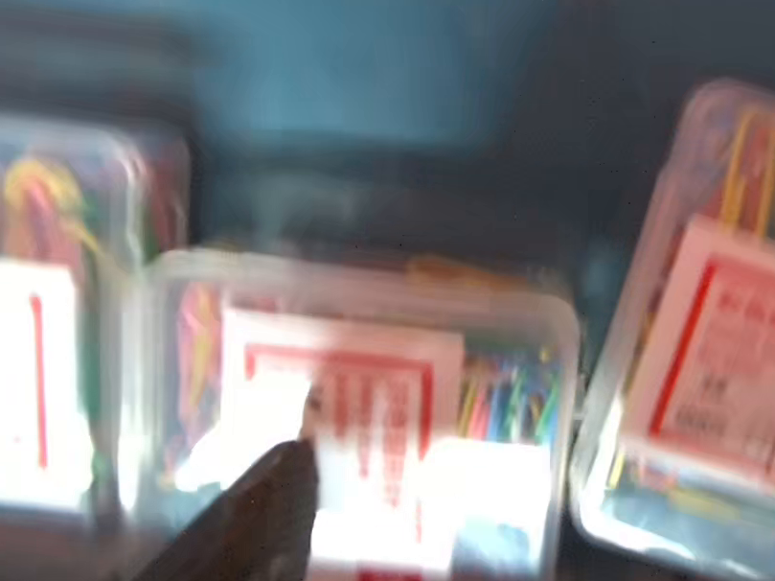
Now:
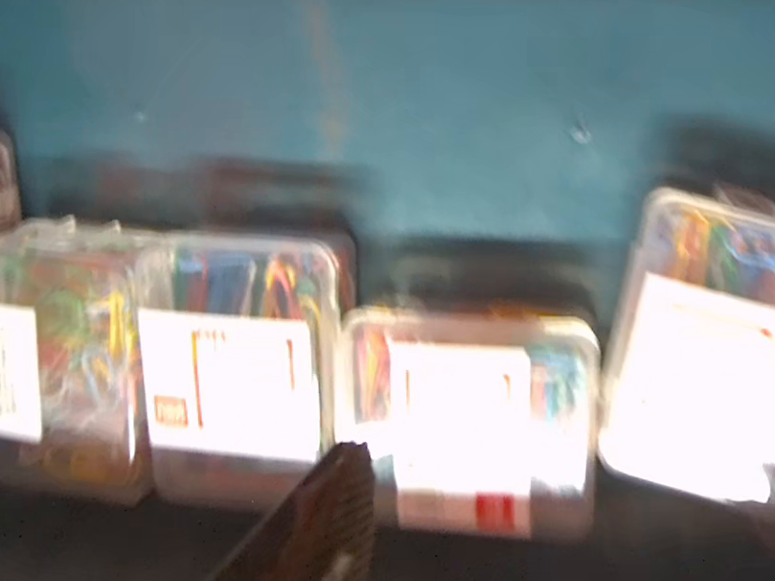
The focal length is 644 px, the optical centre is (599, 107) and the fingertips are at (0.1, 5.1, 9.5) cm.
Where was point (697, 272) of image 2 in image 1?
[758, 216]
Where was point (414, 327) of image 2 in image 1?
[277, 287]
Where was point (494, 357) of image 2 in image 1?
[406, 340]
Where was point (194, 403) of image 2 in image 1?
out of view
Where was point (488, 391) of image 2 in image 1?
[390, 397]
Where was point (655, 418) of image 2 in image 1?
[671, 451]
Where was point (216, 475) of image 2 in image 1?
out of view
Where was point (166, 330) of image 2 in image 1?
out of view
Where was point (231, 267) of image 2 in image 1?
out of view
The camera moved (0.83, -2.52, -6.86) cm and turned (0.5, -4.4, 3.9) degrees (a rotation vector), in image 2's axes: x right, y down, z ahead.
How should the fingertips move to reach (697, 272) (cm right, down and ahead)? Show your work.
In image 1: (758, 216)
Lens distortion: small
Corrected for the turn = (758, 216) rotated by (-0.5, 4.4, -3.9) degrees = (819, 211)
Shift in x = 819 - 697 = 122 px
Pixels from centre = 819 - 599 = 220 px
Depth = (focal length × move right - pixels from centre × move ahead) / shift = (644 × 0.83 - 220 × (-6.86)) / 122 = (534.52 - (-1509.2)) / 122 = 2043.72 / 122 = 16.8 cm
Right of the camera ≈ 2.5 cm
Down from the camera ≈ 4.0 cm
From the fingertips = (right, down, depth) - fingertips = (2.5, 4.0, 16.8) - (0.1, 5.1, 9.5) = (2.4, -1.1, 7.3) cm
Between the fingers? no
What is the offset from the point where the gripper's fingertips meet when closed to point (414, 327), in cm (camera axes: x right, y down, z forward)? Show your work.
In image 1: (277, 287)
Lens distortion: small
Corrected for the turn = (277, 287) rotated by (-0.5, 4.4, -3.9) degrees = (348, 306)
Shift in x = 348 - 414 = -66 px
Pixels from centre = 348 - 599 = -251 px
Depth = (focal length × move right - pixels from centre × move ahead) / shift = (644 × 0.83 - (-251) × (-6.86)) / (-66) = (534.52 - 1721.86) / (-66) = -1187.34 / (-66) = 18.0 cm
Right of the camera ≈ -5.2 cm
Down from the camera ≈ 5.7 cm
From the fingertips = (right, down, depth) - fingertips = (-5.2, 5.7, 18.0) - (0.1, 5.1, 9.5) = (-5.3, 0.6, 8.5) cm
Between the fingers? no
